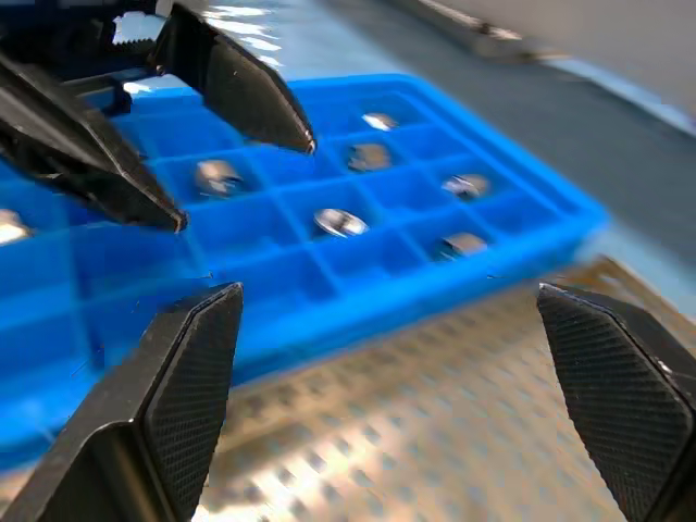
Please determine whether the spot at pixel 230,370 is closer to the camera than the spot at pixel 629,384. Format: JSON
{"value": false}
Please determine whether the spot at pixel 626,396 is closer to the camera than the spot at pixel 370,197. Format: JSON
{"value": true}
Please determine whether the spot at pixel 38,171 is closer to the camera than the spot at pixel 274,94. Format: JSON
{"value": true}
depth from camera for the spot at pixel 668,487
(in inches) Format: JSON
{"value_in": 2.4}
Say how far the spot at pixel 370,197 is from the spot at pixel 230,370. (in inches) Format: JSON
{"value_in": 7.7}
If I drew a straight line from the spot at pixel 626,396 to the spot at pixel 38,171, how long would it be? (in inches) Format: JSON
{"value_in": 5.5}
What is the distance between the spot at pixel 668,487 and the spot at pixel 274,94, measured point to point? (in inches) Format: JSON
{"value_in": 6.0}
